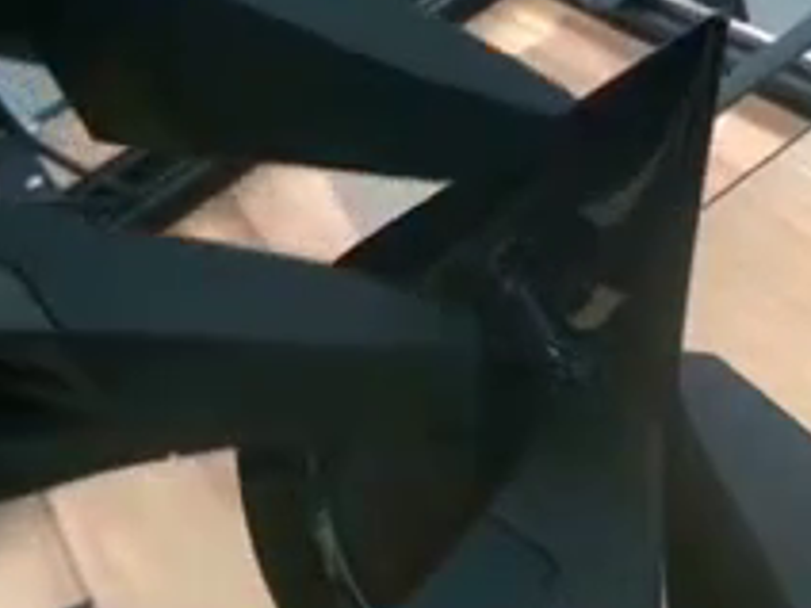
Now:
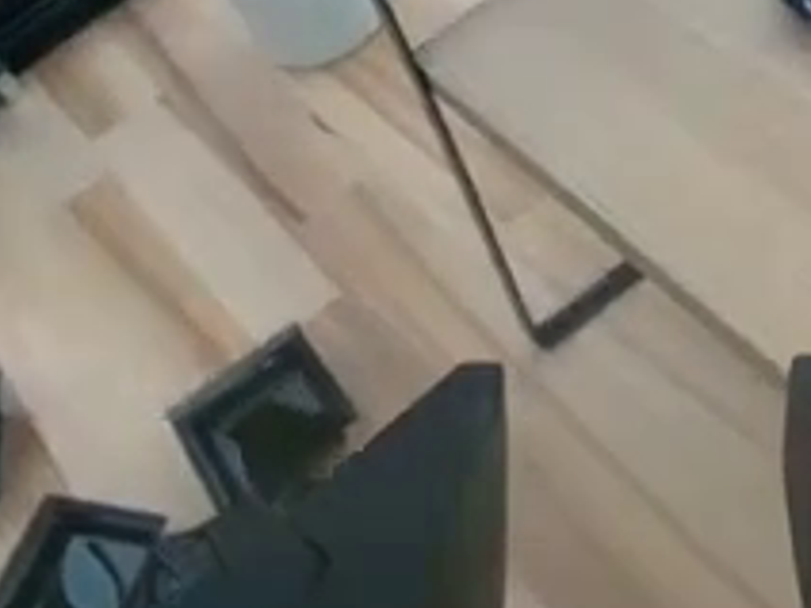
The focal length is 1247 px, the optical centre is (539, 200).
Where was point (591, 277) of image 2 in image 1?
hidden
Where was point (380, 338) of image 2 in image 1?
hidden
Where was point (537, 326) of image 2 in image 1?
hidden
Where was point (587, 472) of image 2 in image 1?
out of view
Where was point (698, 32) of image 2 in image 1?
out of view
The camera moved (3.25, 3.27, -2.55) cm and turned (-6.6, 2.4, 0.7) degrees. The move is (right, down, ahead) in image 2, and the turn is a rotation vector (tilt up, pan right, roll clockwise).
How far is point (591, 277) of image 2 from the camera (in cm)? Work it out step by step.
Match in image 1: hidden, so can't triangulate
Depth by eye ≈ 49.4 cm
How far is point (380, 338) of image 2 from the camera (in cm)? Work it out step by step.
Match in image 1: hidden, so can't triangulate
Depth by eye ≈ 50.5 cm
